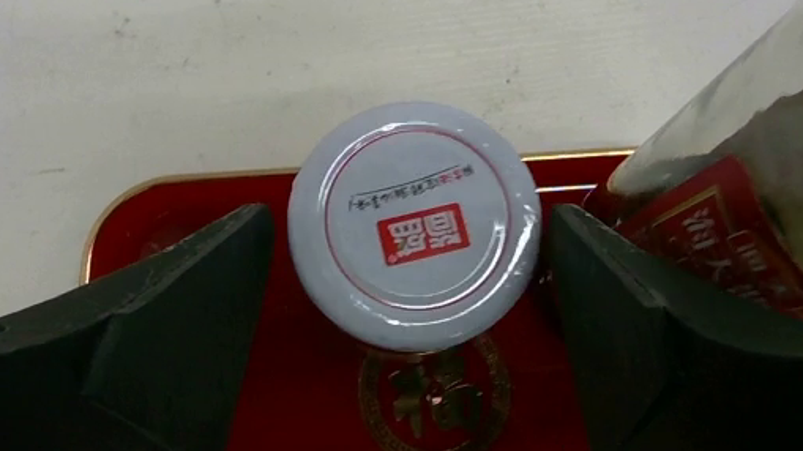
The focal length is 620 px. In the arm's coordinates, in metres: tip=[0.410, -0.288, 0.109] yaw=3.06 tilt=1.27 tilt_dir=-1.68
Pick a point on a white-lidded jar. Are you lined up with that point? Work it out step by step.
White-lidded jar: pixel (415, 190)
Going straight down, the gripper lands at: (407, 219)
Gap right in the picture ≈ 0.002 m
Gap up in the picture ≈ 0.006 m
Picture right, in the arm's axes = (cos(yaw), sin(yaw)) = (cos(3.06), sin(3.06)) = (-0.997, 0.082)
Picture up, in the arm's axes = (-sin(yaw), cos(yaw)) = (-0.082, -0.997)
Move = gap right × picture right + gap up × picture up = 0.002 × (-0.997, 0.082) + 0.006 × (-0.082, -0.997) = (-0.002, -0.006) m
Target = tip + move = (0.410, -0.288) + (-0.002, -0.006) = (0.408, -0.294) m
Length of the move = √((-0.002)² + (-0.006)²) = 0.006 m
Lined up (within 0.02 m)? 0.006 < 0.02, so yes
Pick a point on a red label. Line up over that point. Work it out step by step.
Red label: pixel (720, 240)
Going straight down, the gripper lands at: (407, 219)
Gap right in the picture ≈ 0.051 m
Gap up in the picture ≈ -0.016 m
Picture right, in the arm's axes = (cos(yaw), sin(yaw)) = (cos(3.06), sin(3.06)) = (-0.997, 0.082)
Picture up, in the arm's axes = (-sin(yaw), cos(yaw)) = (-0.082, -0.997)
Move = gap right × picture right + gap up × picture up = 0.051 × (-0.997, 0.082) + (-0.016) × (-0.082, -0.997) = (-0.050, 0.020) m
Target = tip + move = (0.410, -0.288) + (-0.050, 0.020) = (0.360, -0.268) m
Length of the move = √((-0.050)² + 0.020²) = 0.054 m
Lined up before moving (within 0.02 m)? 0.054 ≥ 0.02, so no
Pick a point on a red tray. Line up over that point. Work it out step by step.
Red tray: pixel (171, 221)
Going straight down, the gripper lands at: (407, 219)
Gap right in the picture ≈ -0.084 m
Gap up in the picture ≈ 0.022 m
Picture right, in the arm's axes = (cos(yaw), sin(yaw)) = (cos(3.06), sin(3.06)) = (-0.997, 0.082)
Picture up, in the arm's axes = (-sin(yaw), cos(yaw)) = (-0.082, -0.997)
Move = gap right × picture right + gap up × picture up = -0.084 × (-0.997, 0.082) + 0.022 × (-0.082, -0.997) = (0.082, -0.029) m
Target = tip + move = (0.410, -0.288) + (0.082, -0.029) = (0.492, -0.317) m
Length of the move = √(0.082² + (-0.029)²) = 0.087 m
Lined up before moving (within 0.02 m)? 0.087 ≥ 0.02, so no
